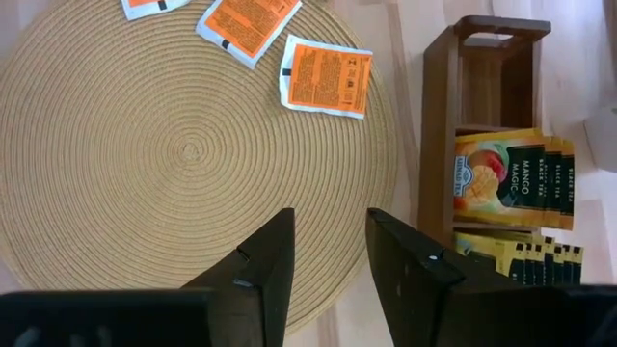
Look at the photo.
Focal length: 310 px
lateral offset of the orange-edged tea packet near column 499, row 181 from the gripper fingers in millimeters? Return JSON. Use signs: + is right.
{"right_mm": 130}
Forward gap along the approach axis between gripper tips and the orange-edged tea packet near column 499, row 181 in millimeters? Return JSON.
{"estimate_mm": 113}
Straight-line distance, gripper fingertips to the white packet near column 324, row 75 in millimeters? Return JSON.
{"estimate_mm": 204}
